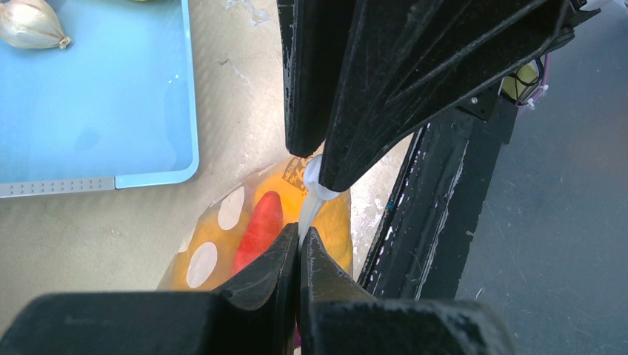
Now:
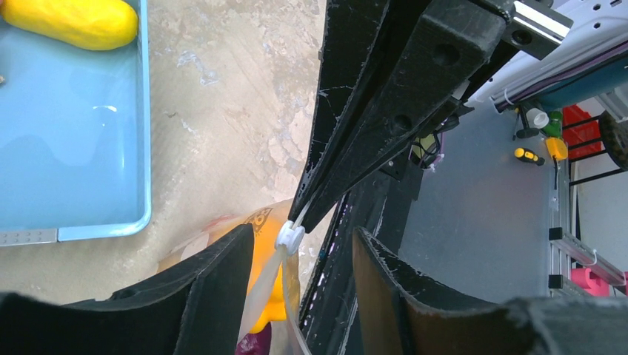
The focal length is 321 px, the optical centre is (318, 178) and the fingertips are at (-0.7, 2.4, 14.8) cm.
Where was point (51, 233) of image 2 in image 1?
[109, 180]
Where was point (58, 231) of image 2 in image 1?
[115, 178]
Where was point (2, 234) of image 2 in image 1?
[69, 182]
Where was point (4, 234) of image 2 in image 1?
[70, 182]
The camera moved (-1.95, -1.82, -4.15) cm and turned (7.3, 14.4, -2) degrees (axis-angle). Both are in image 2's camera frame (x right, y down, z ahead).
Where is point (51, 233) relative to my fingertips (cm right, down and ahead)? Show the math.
Same point in image 1: (109, 180)
Lens distortion: small
Corrected for the turn = (109, 180) rotated by (-7.3, -14.4, 2) degrees = (-35, 216)
Parallax in x = -35 - 51 = -86 px
Pixels from centre = -35 - 318 = -353 px
Depth = (focal length * move right - pixels from centre * move ahead) / parallax = (321 * (-1.95) - (-353) * (-4.15)) / (-86) = (-625.95 - 1464.95) / (-86) = -2090.9 / (-86) = 24.3 cm
Right of the camera ~ -20.5 cm
Down from the camera ~ 4.2 cm
From the fingertips = (right, down, depth) - fingertips = (-20.5, 4.2, 24.3) - (-0.7, 2.4, 14.8) = (-19.8, 1.8, 9.5) cm
Is that point where the fingertips would close? no
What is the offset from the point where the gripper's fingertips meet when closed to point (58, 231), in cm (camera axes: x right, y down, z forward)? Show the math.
Same point in image 1: (115, 178)
Lens distortion: small
Corrected for the turn = (115, 178) rotated by (-7.3, -14.4, 2) degrees = (-26, 214)
Parallax in x = -26 - 58 = -84 px
Pixels from centre = -26 - 318 = -344 px
Depth = (focal length * move right - pixels from centre * move ahead) / parallax = (321 * (-1.95) - (-344) * (-4.15)) / (-84) = (-625.95 - 1427.6) / (-84) = -2053.55 / (-84) = 24.4 cm
Right of the camera ~ -20.0 cm
Down from the camera ~ 4.1 cm
From the fingertips = (right, down, depth) - fingertips = (-20.0, 4.1, 24.4) - (-0.7, 2.4, 14.8) = (-19.3, 1.7, 9.6) cm
Is that point where the fingertips would close? no
